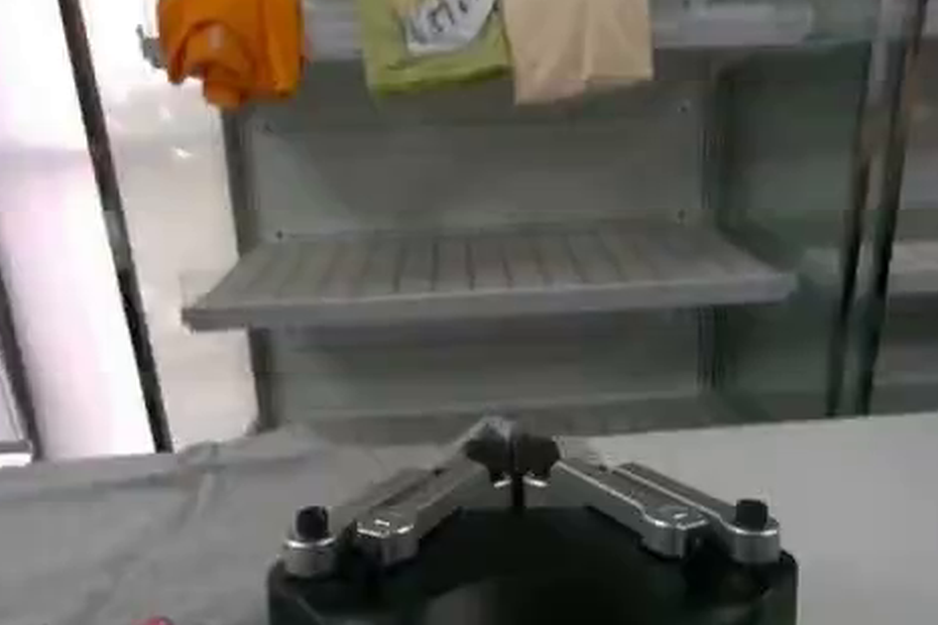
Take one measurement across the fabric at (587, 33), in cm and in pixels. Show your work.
True size ≈ 18.8 cm
Edges: (509, 41), (650, 28)
Size in pixels = sqrt((650 - 509)^2 + (41 - 28)^2) = 142 px
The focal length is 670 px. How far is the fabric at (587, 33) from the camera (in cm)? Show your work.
Depth = focal length * true size / size in pixels = 670 * 18.8 / 142 = 88.7 cm
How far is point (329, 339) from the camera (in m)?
1.359
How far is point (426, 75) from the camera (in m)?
0.869
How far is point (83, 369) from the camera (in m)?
1.653
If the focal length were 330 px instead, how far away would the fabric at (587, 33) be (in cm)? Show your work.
Depth = focal length * true size / size in pixels = 330 * 18.8 / 142 = 43.7 cm
